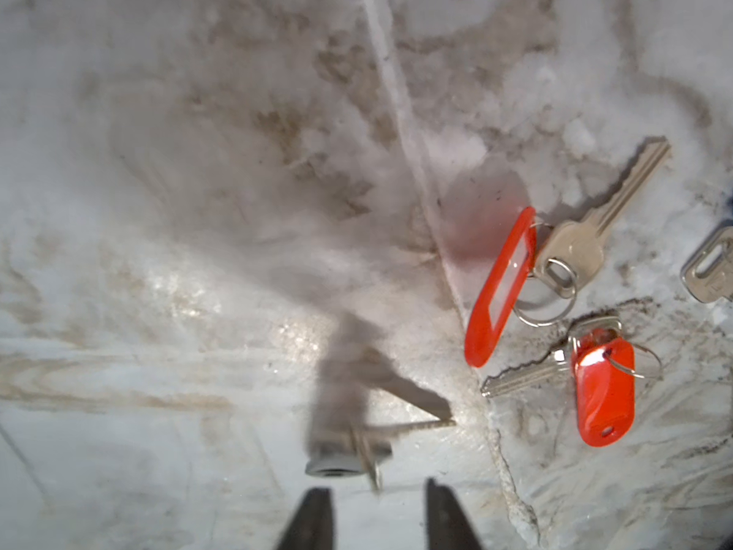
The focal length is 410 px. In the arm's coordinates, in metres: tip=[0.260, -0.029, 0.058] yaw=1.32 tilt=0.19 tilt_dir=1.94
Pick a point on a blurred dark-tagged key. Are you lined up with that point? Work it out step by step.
Blurred dark-tagged key: at (348, 445)
Going straight down, the gripper lands at: (362, 380)
Gap right in the image: about -0.006 m
Gap up in the image: about -0.025 m
Image right, in the arm's axes = (cos(yaw), sin(yaw)) = (cos(1.32), sin(1.32)) = (0.248, 0.969)
Image up, in the arm's axes = (-sin(yaw), cos(yaw)) = (-0.969, 0.248)
Move = gap right * image right + gap up * image up = -0.006 * (0.248, 0.969) + (-0.025) * (-0.969, 0.248) = (0.023, -0.012) m
New position = tip + move = (0.260, -0.029) + (0.023, -0.012) = (0.283, -0.041) m
Distance to move = sqrt(0.023^2 + (-0.012)^2) = 0.026 m
Lined up (within 0.02 m)? 0.026 >= 0.02, so no
